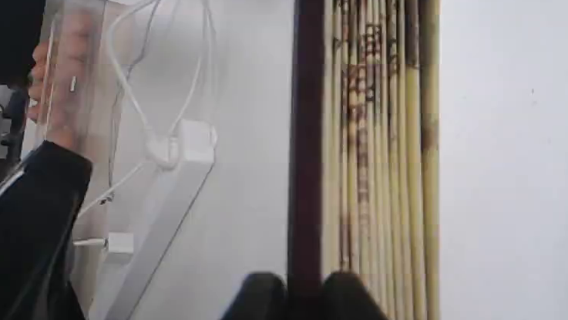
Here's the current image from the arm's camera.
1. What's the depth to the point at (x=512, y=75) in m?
about 0.337 meters
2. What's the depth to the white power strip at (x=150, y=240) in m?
about 0.807 meters
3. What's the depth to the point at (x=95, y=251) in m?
about 1.139 meters
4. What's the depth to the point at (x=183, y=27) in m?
about 0.841 meters
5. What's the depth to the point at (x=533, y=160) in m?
about 0.319 meters
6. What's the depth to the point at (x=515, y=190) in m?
about 0.327 meters
